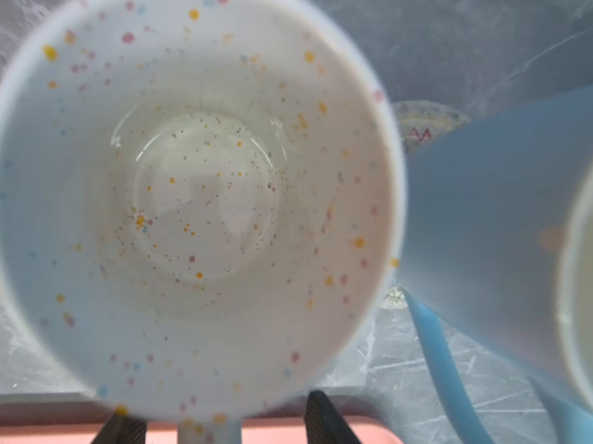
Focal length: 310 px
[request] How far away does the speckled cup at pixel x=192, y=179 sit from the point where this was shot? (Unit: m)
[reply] It's about 0.139 metres away.
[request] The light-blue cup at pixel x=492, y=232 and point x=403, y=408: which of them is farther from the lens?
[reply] It would be point x=403, y=408.
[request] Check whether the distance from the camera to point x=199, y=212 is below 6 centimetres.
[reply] nope
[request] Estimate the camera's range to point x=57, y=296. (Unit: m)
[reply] The camera is 0.062 metres from point x=57, y=296.
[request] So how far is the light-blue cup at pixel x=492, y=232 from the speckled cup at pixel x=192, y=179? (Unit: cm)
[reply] About 11.1 centimetres apart.
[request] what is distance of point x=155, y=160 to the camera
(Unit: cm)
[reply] Around 13.1 centimetres.
